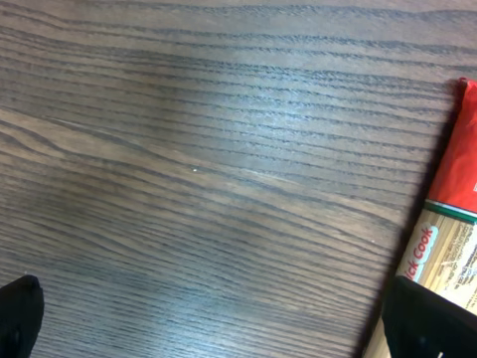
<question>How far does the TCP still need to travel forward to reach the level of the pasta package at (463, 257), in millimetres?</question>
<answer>about 61 millimetres</answer>
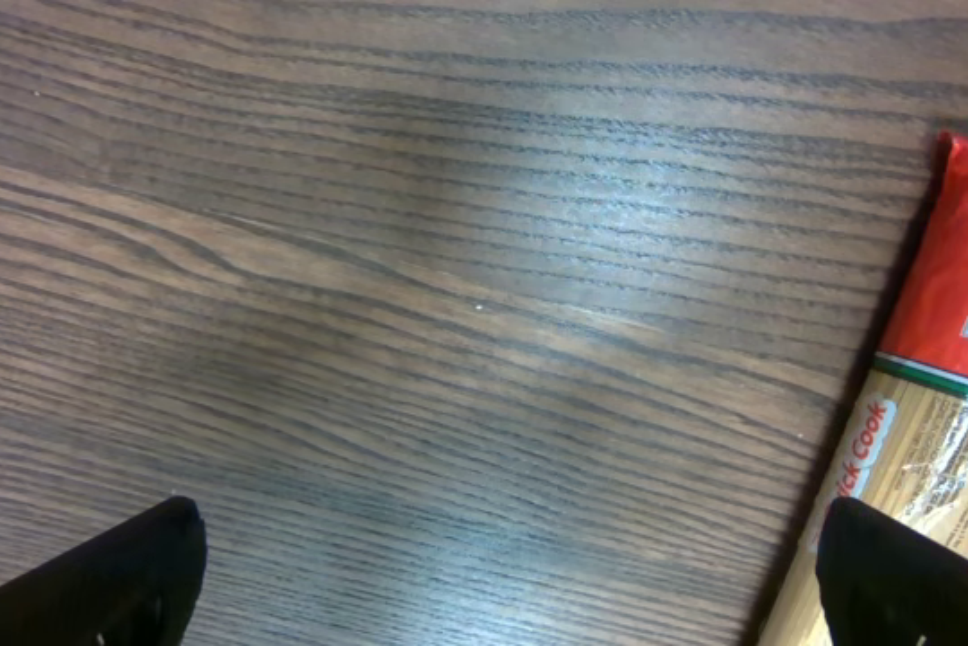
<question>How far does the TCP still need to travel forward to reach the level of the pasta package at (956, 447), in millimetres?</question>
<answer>about 63 millimetres</answer>
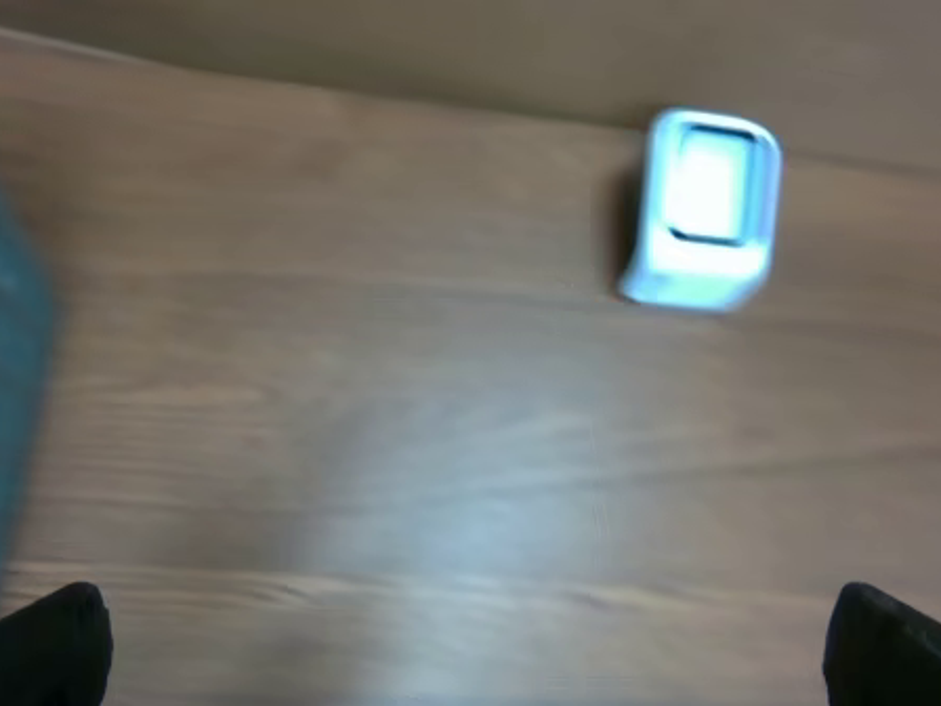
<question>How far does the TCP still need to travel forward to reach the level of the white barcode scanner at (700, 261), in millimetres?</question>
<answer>about 402 millimetres</answer>
